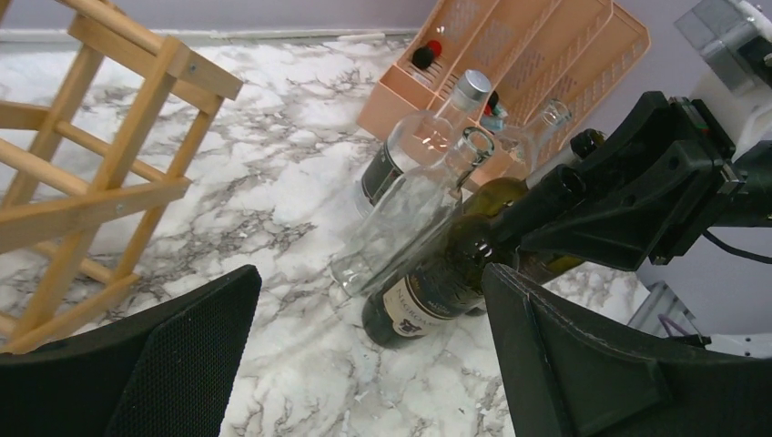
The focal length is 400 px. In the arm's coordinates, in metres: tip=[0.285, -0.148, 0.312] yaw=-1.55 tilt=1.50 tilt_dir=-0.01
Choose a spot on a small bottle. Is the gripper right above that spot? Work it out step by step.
Small bottle: pixel (419, 204)
Where the gripper would land: (244, 412)
Gap right in the picture ≈ 0.089 m
Gap up in the picture ≈ 0.142 m
Picture right, in the arm's axes = (cos(yaw), sin(yaw)) = (cos(-1.55), sin(-1.55)) = (0.021, -1.000)
Picture up, in the arm's axes = (-sin(yaw), cos(yaw)) = (1.000, 0.021)
Move = gap right × picture right + gap up × picture up = 0.089 × (0.021, -1.000) + 0.142 × (1.000, 0.021) = (0.144, -0.086) m
Target = tip + move = (0.285, -0.148) + (0.144, -0.086) = (0.429, -0.234) m
Length of the move = √(0.144² + (-0.086)²) = 0.168 m
Lined up (within 0.02 m)? 0.168 ≥ 0.02, so no
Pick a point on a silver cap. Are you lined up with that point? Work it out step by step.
Silver cap: pixel (472, 86)
Where the gripper would land: (244, 412)
Gap right in the picture ≈ 0.127 m
Gap up in the picture ≈ 0.264 m
Picture right, in the arm's axes = (cos(yaw), sin(yaw)) = (cos(-1.55), sin(-1.55)) = (0.021, -1.000)
Picture up, in the arm's axes = (-sin(yaw), cos(yaw)) = (1.000, 0.021)
Move = gap right × picture right + gap up × picture up = 0.127 × (0.021, -1.000) + 0.264 × (1.000, 0.021) = (0.267, -0.121) m
Target = tip + move = (0.285, -0.148) + (0.267, -0.121) = (0.552, -0.269) m
Length of the move = √(0.267² + (-0.121)²) = 0.293 m
Lined up (within 0.02 m)? 0.293 ≥ 0.02, so no
